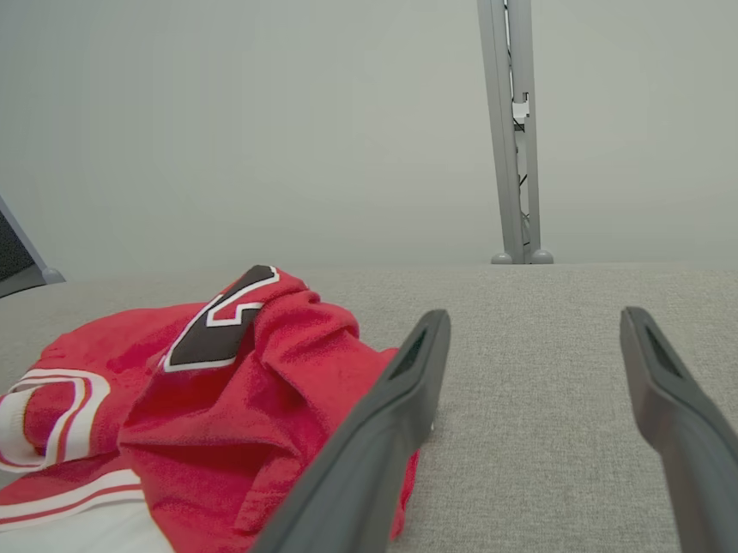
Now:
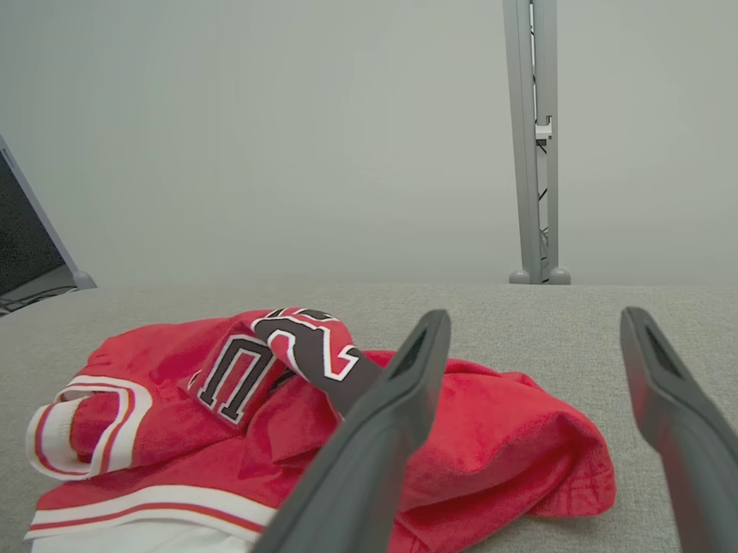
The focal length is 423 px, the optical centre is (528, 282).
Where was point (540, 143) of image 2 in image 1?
[518, 128]
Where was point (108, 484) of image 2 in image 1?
[67, 475]
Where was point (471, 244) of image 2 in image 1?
[451, 228]
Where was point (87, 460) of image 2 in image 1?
[42, 452]
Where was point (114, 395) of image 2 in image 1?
[69, 385]
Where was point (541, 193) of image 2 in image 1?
[522, 178]
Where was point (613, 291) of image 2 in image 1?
[593, 269]
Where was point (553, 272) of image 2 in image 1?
[536, 254]
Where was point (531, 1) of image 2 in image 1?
out of view
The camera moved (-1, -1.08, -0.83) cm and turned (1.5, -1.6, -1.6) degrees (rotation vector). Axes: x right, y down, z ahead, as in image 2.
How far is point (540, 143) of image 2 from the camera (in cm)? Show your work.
Match in image 1: (518, 128)
Lens distortion: small
Corrected for the turn = (518, 128) rotated by (-1.5, 1.6, 1.6) degrees = (534, 140)
Disparity in x = 534 - 540 = -6 px, too small to triangulate
Depth ~ 67.4 cm
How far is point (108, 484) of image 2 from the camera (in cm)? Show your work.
Match in image 1: (67, 475)
Lens distortion: too large to triangulate
Depth ~ 23.3 cm
